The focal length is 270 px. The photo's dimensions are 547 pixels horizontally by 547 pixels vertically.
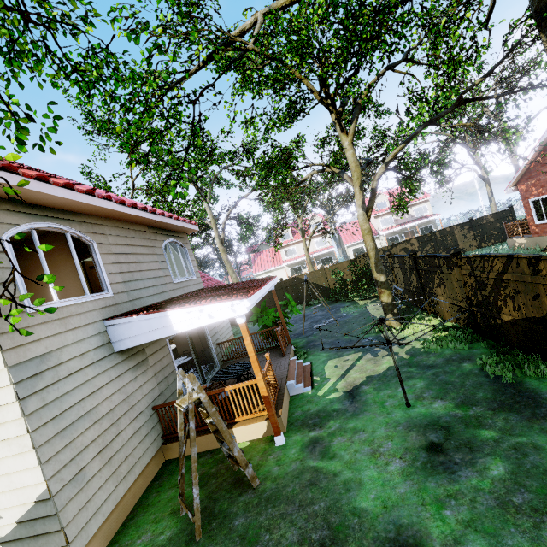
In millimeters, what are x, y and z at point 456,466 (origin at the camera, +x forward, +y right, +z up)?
(4016, 2692, -2830)

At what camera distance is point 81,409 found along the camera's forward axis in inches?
190

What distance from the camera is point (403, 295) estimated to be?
13258mm

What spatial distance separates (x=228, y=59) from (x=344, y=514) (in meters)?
21.2

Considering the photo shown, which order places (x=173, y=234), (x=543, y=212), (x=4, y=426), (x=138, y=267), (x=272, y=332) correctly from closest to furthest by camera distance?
(x=4, y=426)
(x=138, y=267)
(x=173, y=234)
(x=272, y=332)
(x=543, y=212)

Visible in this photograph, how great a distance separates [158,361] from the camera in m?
7.34

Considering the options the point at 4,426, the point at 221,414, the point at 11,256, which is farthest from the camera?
the point at 221,414

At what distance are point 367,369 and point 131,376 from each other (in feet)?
20.0

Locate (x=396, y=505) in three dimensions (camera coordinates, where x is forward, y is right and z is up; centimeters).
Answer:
(373, 167, -316)

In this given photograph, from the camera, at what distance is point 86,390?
504 cm

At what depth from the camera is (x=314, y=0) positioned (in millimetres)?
11391

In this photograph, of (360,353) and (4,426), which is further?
(360,353)

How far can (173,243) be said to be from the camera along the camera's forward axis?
1058 centimetres

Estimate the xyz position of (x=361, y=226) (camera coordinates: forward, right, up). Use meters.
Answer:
(10.25, 3.28, 1.78)

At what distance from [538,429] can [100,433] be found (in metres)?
7.32

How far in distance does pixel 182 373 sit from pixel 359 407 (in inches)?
156

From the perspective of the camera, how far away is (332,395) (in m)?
7.00

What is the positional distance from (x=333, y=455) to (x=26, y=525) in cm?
486

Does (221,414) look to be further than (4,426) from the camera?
Yes

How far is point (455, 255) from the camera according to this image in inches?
298

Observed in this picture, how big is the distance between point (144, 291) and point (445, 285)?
919 centimetres

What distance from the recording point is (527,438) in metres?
4.09

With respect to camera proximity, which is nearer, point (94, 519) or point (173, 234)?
point (94, 519)
